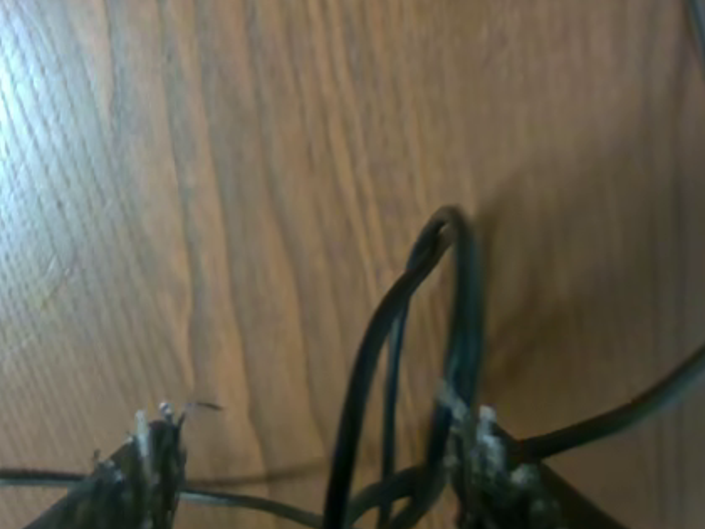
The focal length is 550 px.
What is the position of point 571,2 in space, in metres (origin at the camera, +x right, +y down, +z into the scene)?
(0.080, -0.096, 0.208)

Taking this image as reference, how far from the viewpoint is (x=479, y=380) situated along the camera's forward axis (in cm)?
23.8

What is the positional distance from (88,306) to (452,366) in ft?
0.493

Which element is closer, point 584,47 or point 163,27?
point 163,27

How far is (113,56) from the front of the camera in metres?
0.185

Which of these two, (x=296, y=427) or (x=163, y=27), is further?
(x=296, y=427)

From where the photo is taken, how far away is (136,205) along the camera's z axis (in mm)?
198

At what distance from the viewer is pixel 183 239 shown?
203 millimetres

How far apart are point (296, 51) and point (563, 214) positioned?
12.3cm

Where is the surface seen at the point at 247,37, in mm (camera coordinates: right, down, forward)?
(-37, -80, 191)

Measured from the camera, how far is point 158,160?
0.195m

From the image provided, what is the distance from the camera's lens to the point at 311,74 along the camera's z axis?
198 mm

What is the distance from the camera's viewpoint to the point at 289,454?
0.231 m

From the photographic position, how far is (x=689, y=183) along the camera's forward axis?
232 mm

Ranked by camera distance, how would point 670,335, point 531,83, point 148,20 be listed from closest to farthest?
point 148,20 → point 531,83 → point 670,335

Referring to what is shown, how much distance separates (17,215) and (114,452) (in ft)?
0.340

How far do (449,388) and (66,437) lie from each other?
162 millimetres

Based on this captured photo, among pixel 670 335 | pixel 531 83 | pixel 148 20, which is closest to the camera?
pixel 148 20

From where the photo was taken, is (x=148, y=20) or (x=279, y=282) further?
(x=279, y=282)

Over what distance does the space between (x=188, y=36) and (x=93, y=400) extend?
0.146 meters

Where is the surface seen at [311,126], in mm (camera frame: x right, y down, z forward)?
(-16, -51, 202)

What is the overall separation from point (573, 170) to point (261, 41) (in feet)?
0.426

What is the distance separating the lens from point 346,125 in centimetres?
20.4
